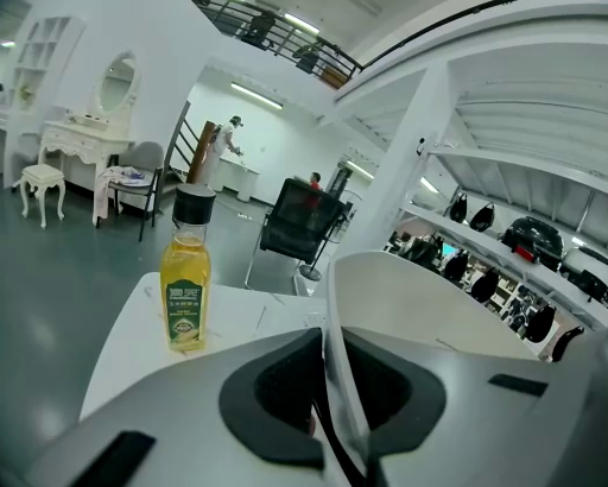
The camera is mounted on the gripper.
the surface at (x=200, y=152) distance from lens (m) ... 2.51
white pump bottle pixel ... no white pump bottle visible
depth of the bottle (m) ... 0.16
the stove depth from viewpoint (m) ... not in frame
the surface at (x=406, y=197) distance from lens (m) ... 1.11
